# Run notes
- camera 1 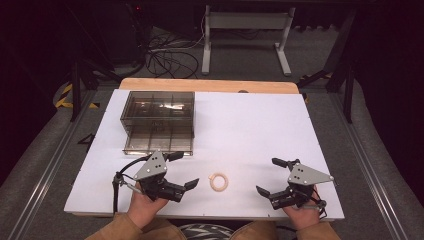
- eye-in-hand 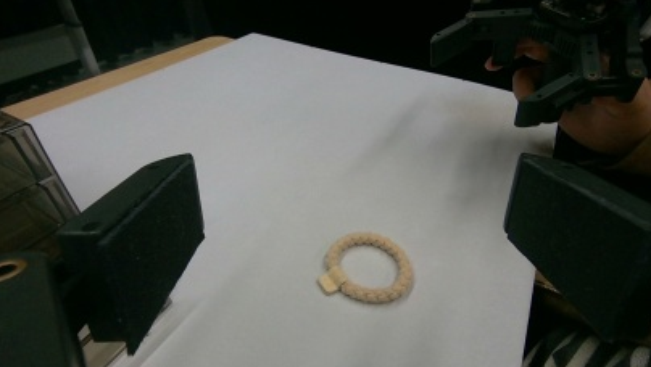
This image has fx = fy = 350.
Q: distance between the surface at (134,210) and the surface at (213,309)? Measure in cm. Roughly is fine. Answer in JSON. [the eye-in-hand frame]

{"answer_cm": 17}

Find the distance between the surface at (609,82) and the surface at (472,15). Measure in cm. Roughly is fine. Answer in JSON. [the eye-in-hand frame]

{"answer_cm": 11}

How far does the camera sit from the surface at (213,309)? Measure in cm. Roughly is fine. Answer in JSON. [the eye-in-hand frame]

{"answer_cm": 22}

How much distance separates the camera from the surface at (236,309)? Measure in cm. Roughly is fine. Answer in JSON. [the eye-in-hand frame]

{"answer_cm": 22}

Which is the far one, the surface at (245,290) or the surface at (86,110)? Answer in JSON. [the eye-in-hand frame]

{"answer": "surface at (86,110)"}

